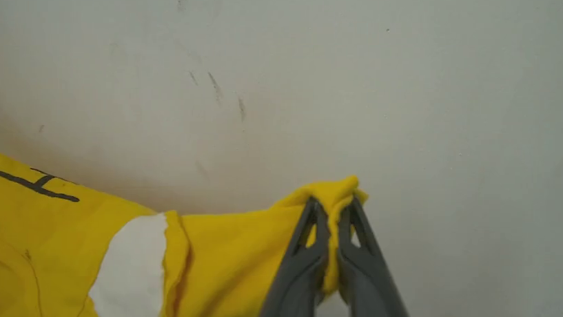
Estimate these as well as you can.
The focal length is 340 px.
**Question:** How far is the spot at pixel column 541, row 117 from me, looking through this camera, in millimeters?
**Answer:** Roughly 170 millimeters.

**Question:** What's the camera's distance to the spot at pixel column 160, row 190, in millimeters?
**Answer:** Roughly 302 millimeters.

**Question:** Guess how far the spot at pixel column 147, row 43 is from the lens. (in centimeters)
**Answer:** Roughly 22.3 centimeters.

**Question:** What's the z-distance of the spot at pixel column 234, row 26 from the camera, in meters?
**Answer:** Roughly 0.199 meters.

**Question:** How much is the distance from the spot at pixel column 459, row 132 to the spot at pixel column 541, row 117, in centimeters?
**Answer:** Roughly 4.4 centimeters.

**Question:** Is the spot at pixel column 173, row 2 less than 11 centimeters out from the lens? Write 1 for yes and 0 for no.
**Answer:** 0

